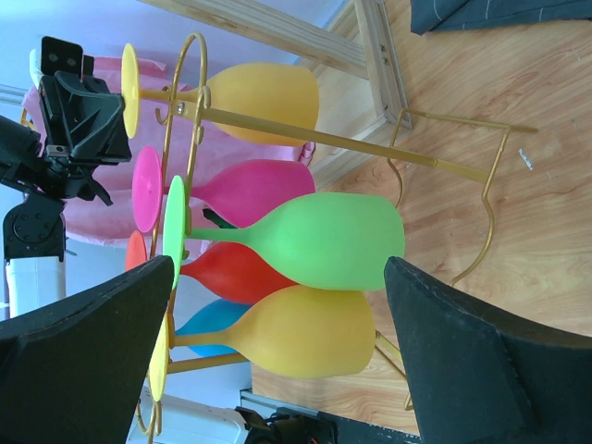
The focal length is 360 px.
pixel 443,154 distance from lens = 45.6 cm
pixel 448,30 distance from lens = 46.1 cm
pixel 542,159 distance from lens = 35.6 cm
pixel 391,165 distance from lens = 49.5 cm
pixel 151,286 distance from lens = 12.9 cm
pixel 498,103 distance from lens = 39.9 cm
